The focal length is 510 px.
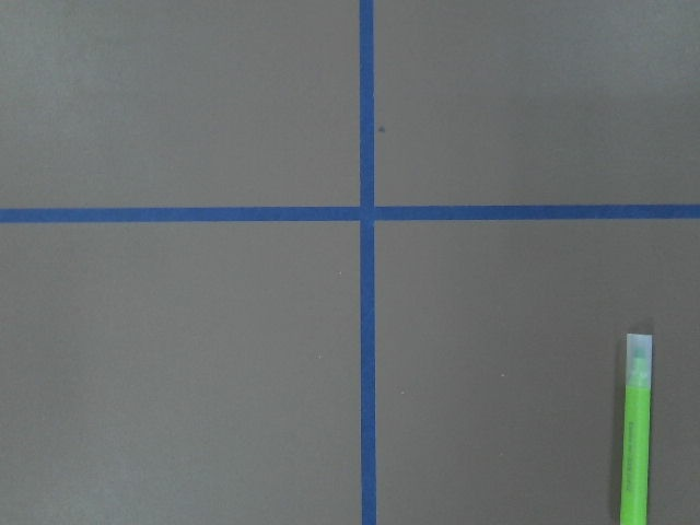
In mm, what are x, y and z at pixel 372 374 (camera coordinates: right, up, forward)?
(16, -77, 356)

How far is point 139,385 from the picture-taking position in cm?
35.7

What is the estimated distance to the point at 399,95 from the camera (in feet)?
1.185

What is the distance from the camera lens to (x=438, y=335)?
35.7 cm

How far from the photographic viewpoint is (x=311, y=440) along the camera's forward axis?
355mm

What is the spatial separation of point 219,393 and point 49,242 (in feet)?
0.530

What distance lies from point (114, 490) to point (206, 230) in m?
0.194

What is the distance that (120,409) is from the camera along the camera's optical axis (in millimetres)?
357

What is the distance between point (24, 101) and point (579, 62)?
1.305 feet

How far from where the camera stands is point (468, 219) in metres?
0.358

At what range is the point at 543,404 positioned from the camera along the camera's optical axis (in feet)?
1.162

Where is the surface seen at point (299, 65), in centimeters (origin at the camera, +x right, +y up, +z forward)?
(-3.6, 14.2, 36.2)

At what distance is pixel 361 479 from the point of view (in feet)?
1.162

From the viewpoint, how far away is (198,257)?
35.9 centimetres

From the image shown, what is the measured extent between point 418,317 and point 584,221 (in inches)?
5.32

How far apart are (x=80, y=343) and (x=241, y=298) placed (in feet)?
0.388

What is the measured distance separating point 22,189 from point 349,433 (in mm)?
290

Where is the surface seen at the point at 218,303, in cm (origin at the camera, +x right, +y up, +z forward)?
(-9.3, -2.7, 35.8)
